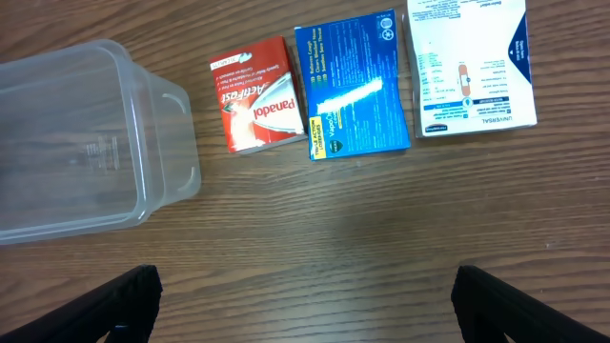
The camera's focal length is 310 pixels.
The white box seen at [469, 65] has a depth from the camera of 22.6cm.
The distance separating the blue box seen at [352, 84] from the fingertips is 19.0cm.
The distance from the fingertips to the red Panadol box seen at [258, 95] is 20.1cm.
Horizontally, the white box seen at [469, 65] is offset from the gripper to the right.
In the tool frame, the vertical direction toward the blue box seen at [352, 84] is up.
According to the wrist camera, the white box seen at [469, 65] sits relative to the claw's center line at 4.8cm up.
